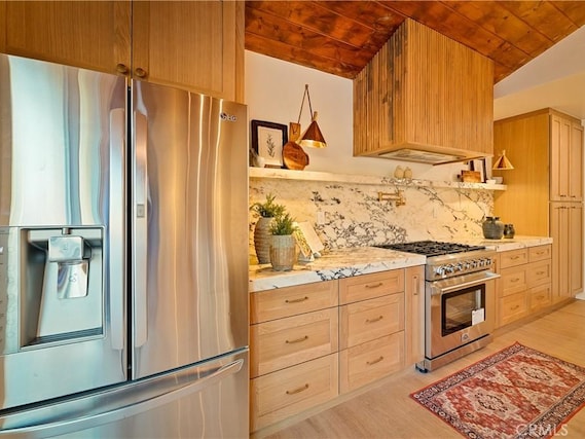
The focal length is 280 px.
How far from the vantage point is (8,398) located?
2.83 feet

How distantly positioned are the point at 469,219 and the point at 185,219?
351 centimetres

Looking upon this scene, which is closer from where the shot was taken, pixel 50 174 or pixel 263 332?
pixel 50 174

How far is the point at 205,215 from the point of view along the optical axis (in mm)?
1165

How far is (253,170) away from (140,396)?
1.37 m

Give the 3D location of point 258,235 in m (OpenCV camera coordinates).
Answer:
(-0.23, 0.11, 1.86)

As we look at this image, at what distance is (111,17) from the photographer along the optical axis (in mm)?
1159

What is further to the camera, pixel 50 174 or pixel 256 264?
pixel 256 264

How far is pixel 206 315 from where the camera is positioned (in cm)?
118

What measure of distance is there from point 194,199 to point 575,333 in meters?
3.86

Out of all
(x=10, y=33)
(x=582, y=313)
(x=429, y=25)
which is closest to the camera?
(x=10, y=33)

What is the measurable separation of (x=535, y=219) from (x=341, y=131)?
284cm

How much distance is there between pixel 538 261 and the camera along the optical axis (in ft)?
10.4

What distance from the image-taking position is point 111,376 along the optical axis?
3.26ft

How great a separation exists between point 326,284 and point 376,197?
132cm

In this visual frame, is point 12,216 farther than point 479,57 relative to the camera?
No

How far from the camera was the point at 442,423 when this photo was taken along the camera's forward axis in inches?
65.3

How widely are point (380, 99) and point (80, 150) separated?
219 cm

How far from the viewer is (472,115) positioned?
8.50ft

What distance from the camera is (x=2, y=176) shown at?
0.84 meters

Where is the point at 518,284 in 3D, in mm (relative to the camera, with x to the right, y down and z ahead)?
(2361, 678, 2943)

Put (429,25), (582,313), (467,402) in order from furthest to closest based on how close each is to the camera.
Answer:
(582,313)
(429,25)
(467,402)

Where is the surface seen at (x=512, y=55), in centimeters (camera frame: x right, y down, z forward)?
(213, -159, 272)
